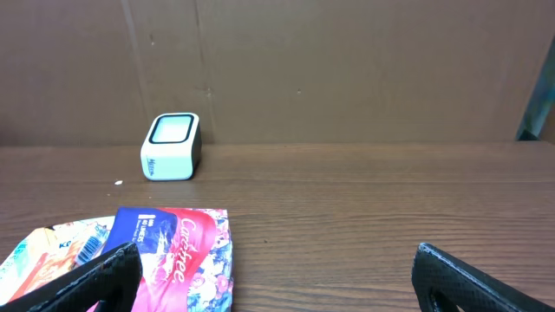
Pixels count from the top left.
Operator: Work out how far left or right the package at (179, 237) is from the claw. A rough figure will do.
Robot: Left by 9 cm.
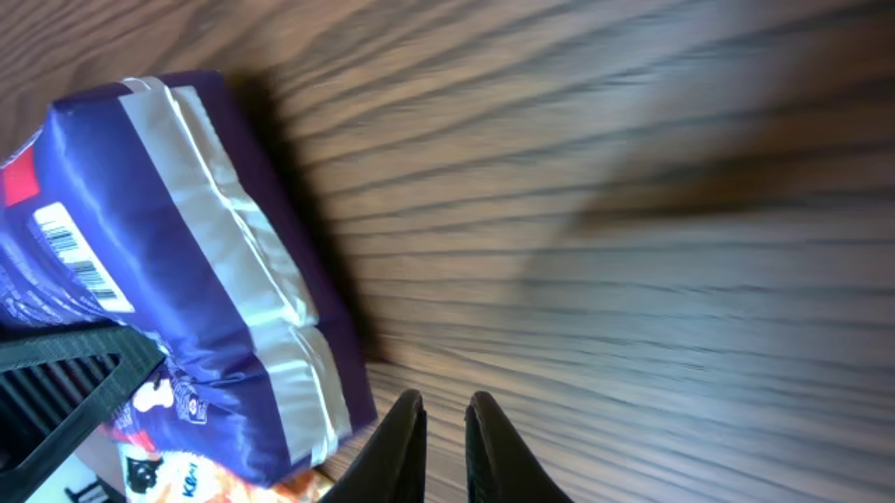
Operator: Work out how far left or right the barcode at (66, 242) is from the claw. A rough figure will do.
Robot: Left by 11 cm.
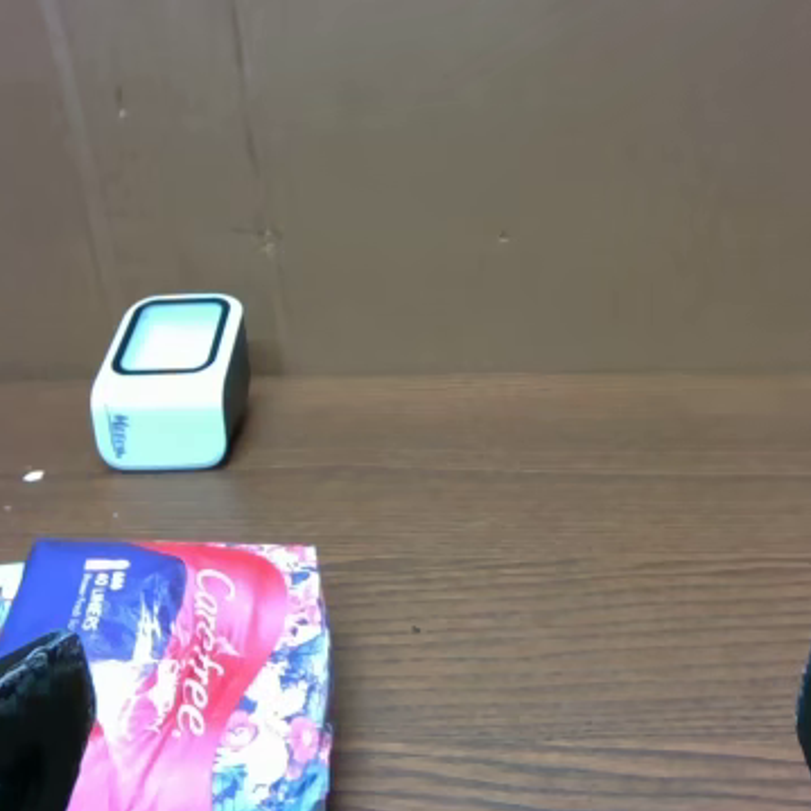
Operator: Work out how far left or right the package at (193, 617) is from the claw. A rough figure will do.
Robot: Left by 9 cm.
